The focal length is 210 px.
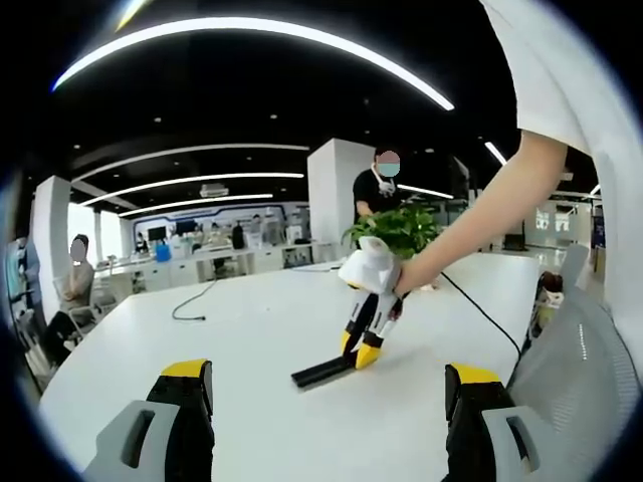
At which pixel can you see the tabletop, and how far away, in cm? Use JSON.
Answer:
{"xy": [250, 331], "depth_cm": 45.9}

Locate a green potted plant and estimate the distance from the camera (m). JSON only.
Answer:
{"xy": [402, 229], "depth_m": 0.722}

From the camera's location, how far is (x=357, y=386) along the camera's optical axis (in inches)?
10.75

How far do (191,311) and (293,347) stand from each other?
42.1 centimetres

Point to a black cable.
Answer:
(193, 318)

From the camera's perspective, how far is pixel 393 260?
0.287 meters

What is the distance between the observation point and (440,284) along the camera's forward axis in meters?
0.706

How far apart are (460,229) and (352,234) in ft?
2.102

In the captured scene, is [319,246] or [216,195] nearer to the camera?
[319,246]

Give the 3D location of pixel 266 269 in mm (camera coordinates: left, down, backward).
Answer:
(874, 131, -2716)

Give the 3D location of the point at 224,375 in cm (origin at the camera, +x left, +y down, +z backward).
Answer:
(18.6, 19.8, -29.1)

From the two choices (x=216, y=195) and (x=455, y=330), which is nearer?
(x=455, y=330)

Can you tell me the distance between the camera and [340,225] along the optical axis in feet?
9.824

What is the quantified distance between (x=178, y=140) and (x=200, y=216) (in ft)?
7.193

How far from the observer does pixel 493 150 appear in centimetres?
282.3

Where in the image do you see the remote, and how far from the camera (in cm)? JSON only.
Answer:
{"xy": [322, 373], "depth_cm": 28.9}

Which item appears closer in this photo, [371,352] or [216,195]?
[371,352]

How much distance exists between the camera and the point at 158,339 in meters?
0.370

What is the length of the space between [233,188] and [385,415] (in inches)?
207.76

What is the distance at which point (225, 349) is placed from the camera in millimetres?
370

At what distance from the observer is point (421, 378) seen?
268mm
